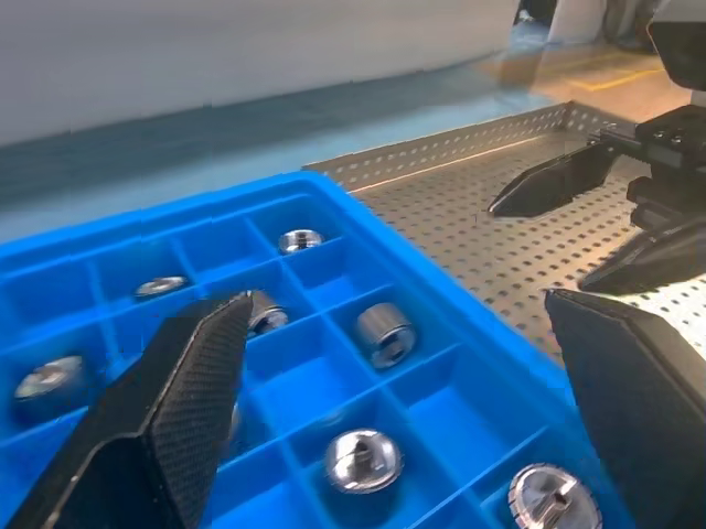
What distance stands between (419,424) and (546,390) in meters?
0.067

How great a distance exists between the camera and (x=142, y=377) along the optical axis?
0.214 ft

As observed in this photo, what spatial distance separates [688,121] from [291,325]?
210 mm

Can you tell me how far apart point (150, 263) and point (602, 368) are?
0.888 ft

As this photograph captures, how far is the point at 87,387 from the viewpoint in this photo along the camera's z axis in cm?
21.5

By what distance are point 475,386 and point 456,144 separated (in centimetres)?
32.7

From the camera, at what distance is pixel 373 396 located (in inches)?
7.97

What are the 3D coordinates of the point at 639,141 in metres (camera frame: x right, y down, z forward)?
(0.135, -0.059, 0.201)

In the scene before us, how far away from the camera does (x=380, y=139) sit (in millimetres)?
515

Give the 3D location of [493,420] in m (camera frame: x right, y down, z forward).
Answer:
(0.070, 0.078, 0.215)

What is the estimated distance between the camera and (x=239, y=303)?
9.2 cm

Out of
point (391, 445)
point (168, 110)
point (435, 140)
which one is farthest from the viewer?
point (168, 110)

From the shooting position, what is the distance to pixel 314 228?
324 mm

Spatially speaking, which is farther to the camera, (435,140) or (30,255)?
(435,140)

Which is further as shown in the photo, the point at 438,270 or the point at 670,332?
the point at 438,270

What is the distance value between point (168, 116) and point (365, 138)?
0.843 feet

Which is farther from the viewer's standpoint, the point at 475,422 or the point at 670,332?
the point at 475,422

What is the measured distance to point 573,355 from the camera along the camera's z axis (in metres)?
0.089

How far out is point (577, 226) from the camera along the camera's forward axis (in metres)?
0.382

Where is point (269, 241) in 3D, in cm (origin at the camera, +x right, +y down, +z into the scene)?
(-6.2, -1.8, 31.7)

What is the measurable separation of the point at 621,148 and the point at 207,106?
506mm

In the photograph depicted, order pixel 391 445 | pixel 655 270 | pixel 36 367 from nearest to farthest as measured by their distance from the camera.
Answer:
pixel 655 270, pixel 391 445, pixel 36 367

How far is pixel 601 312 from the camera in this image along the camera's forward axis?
3.18 inches
